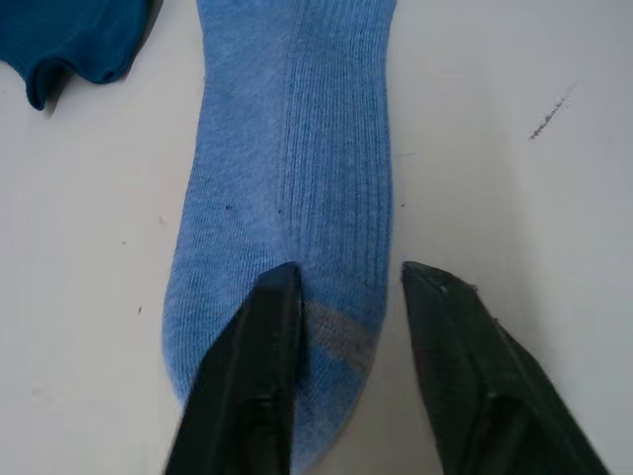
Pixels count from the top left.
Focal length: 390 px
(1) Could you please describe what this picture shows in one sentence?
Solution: A blue ribbed sock lies on a pale, slightly marked surface beneath two dark gripper fingers, with part of a teal fabric item at the top left.
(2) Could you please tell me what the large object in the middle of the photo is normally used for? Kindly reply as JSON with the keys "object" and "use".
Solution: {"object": "sock", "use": "worn on the foot to keep it warm and comfortable"}
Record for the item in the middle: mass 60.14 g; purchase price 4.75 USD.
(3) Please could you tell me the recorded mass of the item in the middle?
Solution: 60.14 g
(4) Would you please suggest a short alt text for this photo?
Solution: Blue sock beneath black gripper fingers
(5) Depth to the sock located at (287,179), please. Answer in cm. Roughly is fine. Tell me briefly.
Solution: About 11 centimetres.
(6) Given the point at (279,458) and the point at (215,231), return the one closer to the camera. Answer in a sentence.
Solution: Pretty sure it's the point at (279,458).
